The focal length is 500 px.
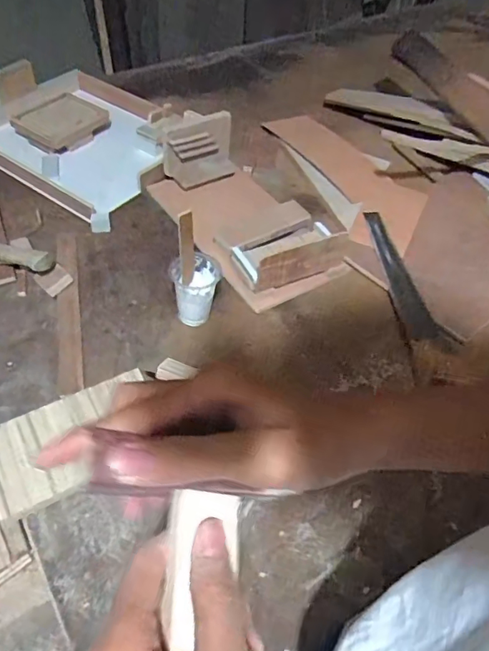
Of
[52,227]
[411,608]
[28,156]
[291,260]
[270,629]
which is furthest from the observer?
[28,156]

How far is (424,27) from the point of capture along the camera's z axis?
153.6 cm

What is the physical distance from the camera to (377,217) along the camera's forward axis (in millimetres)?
906

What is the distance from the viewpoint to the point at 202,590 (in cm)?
21.3

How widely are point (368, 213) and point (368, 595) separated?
24.15 inches

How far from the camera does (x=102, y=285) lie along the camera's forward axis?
0.765 meters

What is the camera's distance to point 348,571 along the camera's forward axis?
0.530m

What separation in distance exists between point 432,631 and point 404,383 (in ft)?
1.273

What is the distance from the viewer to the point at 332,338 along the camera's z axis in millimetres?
731

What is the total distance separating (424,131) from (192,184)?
1.572ft

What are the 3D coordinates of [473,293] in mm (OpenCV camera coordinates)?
(355, -51, 816)

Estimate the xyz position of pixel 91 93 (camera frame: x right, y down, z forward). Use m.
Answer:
(-0.360, -0.547, 1.145)

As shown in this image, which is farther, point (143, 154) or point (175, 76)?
point (175, 76)

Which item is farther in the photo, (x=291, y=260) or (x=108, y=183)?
(x=108, y=183)

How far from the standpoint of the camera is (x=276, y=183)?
97.1cm

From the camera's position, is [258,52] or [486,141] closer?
[486,141]

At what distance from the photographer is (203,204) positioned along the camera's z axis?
914 mm

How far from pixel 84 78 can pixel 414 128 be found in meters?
0.753

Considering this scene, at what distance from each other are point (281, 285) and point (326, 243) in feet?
0.293

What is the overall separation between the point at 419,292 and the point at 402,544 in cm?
39.1

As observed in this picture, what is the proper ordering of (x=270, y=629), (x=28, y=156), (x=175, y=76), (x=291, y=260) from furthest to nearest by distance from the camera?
(x=175, y=76)
(x=28, y=156)
(x=291, y=260)
(x=270, y=629)

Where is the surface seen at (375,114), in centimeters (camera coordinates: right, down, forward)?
(27.7, -45.3, 109.6)

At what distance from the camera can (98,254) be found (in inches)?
31.68
